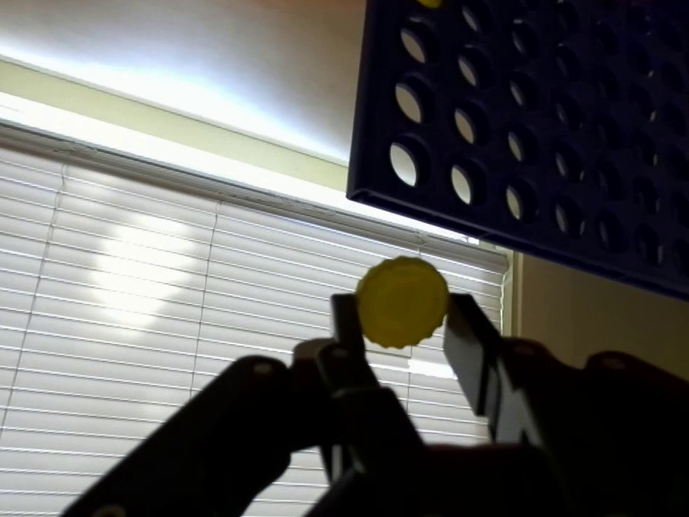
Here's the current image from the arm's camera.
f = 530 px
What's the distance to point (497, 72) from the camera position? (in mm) It's about 278 millimeters away.
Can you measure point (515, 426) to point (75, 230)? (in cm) Roughly 61 centimeters in a straight line.
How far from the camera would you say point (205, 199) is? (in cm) The depth is 69 centimeters.
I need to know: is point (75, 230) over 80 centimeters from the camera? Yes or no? No.
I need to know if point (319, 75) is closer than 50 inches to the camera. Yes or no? Yes.
